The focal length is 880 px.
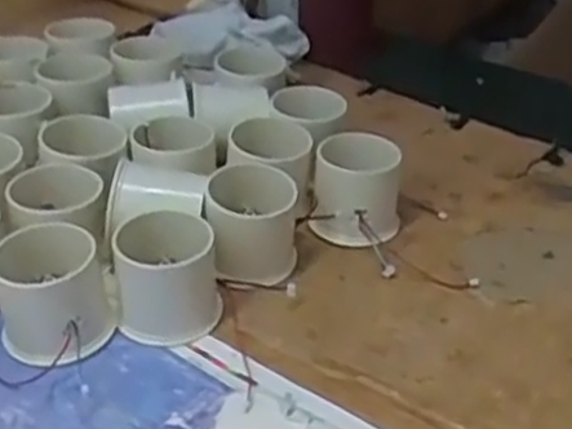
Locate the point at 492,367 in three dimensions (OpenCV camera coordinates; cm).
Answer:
(10.4, 7.7, 44.0)

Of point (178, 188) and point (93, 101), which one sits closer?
point (178, 188)

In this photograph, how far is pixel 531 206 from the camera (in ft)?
1.881

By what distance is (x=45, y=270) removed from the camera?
459mm

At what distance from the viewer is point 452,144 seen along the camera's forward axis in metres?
0.637

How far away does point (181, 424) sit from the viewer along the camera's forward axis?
1.365 feet

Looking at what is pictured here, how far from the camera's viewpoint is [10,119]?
1.768 ft

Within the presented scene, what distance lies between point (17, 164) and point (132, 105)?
0.297ft

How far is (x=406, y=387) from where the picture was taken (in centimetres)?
43.1

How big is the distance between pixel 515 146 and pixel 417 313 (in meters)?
0.206

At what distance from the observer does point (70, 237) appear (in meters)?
0.455

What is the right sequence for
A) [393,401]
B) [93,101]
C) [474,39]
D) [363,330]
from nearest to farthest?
[393,401]
[363,330]
[93,101]
[474,39]

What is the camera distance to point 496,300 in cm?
48.8

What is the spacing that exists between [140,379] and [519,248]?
0.784ft

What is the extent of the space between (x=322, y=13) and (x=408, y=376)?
55.2 centimetres

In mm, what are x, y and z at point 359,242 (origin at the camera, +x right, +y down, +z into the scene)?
(44, 17, 526)

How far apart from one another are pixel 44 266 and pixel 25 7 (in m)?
0.427

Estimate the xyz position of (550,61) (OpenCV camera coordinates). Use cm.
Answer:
(36.4, -21.1, 120.1)

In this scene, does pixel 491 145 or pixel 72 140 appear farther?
pixel 491 145

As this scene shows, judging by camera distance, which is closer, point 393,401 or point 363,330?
point 393,401

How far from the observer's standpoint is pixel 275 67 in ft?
2.084

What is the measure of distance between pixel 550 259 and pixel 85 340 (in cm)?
27.1

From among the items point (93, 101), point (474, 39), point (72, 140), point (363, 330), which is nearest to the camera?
point (363, 330)
